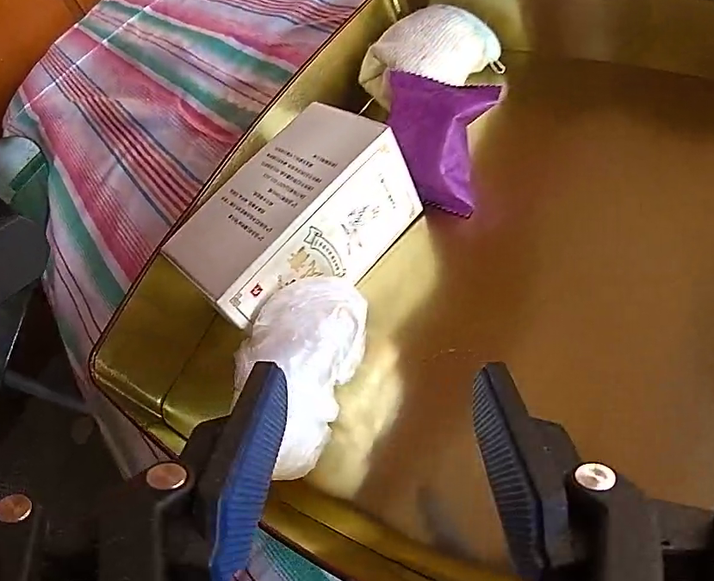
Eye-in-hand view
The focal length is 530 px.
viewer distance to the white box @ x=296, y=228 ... 7.6 inches.
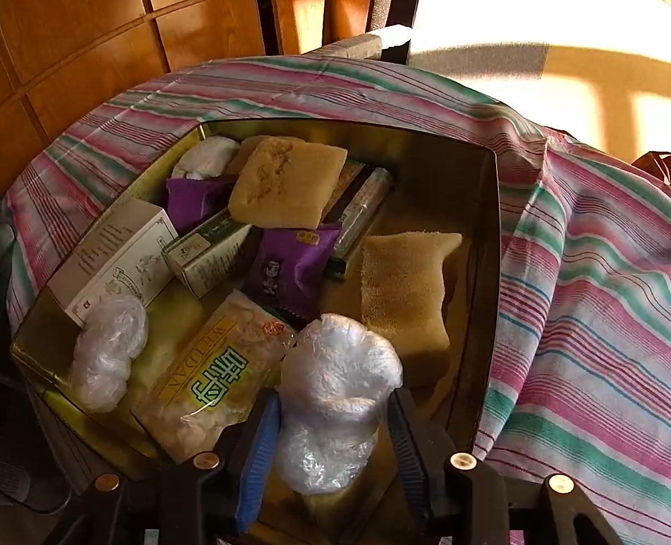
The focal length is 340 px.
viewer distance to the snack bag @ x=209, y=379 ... 6.0 inches.
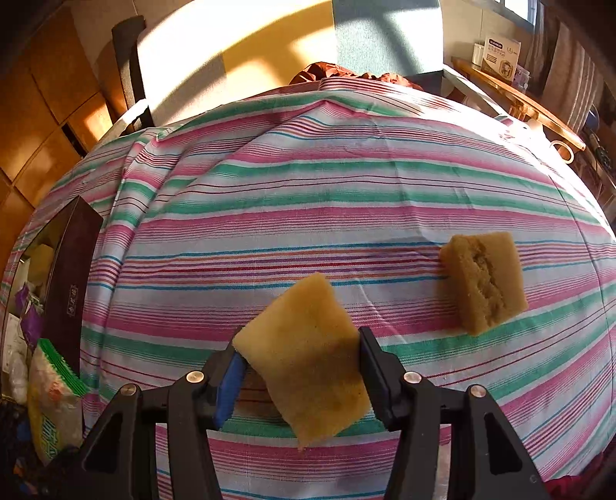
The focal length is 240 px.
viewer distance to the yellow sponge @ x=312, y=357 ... 3.9 inches.
